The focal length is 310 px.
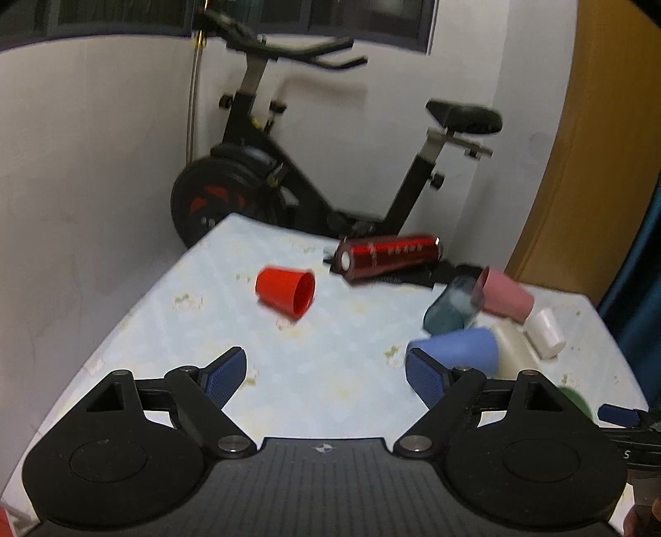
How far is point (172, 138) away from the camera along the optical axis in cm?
95.7

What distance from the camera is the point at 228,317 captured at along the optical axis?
400 mm

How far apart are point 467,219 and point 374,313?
0.796 m

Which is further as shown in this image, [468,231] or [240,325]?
[468,231]

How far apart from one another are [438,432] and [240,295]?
405 millimetres

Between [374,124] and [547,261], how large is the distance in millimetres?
748

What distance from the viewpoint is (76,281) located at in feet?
2.221

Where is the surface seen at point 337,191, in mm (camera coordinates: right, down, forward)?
(26, -342, 1154)

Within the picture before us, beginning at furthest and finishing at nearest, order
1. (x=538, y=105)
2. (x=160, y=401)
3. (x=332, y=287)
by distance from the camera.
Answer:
(x=538, y=105)
(x=332, y=287)
(x=160, y=401)

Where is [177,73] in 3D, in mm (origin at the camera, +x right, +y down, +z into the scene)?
(-563, -756, 838)

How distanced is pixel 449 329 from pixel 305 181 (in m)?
0.681

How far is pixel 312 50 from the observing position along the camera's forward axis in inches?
19.94

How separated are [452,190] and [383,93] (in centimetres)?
44.9

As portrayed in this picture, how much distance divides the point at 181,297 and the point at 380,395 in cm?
30.7

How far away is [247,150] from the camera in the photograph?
85.3 cm

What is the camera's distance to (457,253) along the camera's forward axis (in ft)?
3.643

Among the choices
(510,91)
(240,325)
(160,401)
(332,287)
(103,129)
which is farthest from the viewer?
(510,91)

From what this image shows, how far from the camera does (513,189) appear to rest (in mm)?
684

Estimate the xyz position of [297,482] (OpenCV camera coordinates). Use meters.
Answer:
(-0.006, 0.038, 0.048)

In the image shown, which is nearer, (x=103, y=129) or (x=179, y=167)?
(x=103, y=129)

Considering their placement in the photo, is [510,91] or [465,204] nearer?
[510,91]

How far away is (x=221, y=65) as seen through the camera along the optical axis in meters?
0.925

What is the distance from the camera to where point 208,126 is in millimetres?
1057
